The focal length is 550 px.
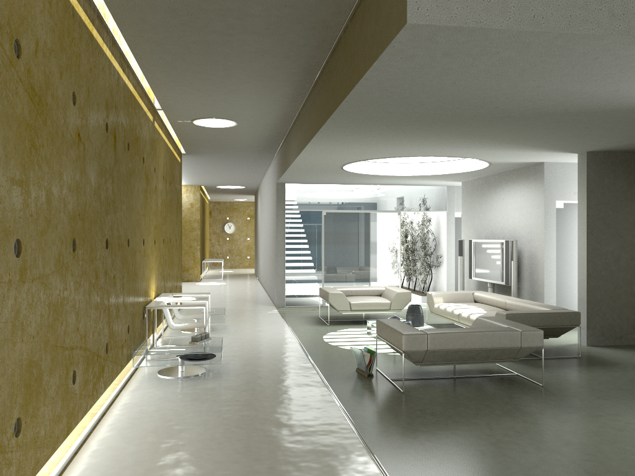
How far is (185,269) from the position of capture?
1866 cm

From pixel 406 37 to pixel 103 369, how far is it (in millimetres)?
3531

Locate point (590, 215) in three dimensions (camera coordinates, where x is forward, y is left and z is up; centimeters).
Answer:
(764, -379, 31)

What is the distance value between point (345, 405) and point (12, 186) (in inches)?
131

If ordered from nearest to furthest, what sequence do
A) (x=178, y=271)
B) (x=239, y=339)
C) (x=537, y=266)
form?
(x=239, y=339) → (x=537, y=266) → (x=178, y=271)

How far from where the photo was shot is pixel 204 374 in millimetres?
6037

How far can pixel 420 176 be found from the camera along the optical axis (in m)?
10.8

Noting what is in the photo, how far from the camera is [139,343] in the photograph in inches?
253

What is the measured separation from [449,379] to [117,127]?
4206mm

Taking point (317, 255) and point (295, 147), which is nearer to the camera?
point (295, 147)

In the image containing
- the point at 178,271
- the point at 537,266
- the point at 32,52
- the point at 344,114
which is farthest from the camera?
the point at 178,271

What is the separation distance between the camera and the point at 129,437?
4.14 m

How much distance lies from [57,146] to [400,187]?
9.69 m

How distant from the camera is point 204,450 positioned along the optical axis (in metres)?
3.89

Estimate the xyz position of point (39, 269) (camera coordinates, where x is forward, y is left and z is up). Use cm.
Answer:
(308, 155, -18)

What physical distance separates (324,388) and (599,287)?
4512mm

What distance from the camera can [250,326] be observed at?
9342 mm

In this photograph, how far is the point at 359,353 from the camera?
5999 millimetres

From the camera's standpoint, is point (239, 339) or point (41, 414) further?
point (239, 339)

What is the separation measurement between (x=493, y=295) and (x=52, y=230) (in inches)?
277

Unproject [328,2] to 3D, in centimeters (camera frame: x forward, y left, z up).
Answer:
(419, -9, 180)

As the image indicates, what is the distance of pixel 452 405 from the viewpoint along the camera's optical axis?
4.94 meters

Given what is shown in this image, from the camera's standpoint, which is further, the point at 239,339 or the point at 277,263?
the point at 277,263
